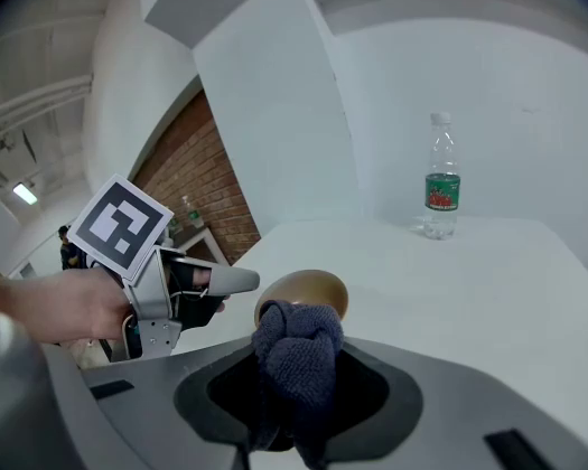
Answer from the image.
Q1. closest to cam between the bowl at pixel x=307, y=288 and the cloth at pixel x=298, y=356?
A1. Looks like the cloth.

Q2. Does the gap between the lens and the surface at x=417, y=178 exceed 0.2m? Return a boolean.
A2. true

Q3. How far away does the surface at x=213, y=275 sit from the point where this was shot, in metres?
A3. The camera is 0.156m from the surface at x=213, y=275.

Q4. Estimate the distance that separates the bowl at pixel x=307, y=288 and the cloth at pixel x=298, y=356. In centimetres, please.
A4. Best guess: 17.0cm.

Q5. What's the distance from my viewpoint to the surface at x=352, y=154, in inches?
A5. I'd estimate 15.0in.

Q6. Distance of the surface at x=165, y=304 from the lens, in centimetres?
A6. 10.5cm from the camera.

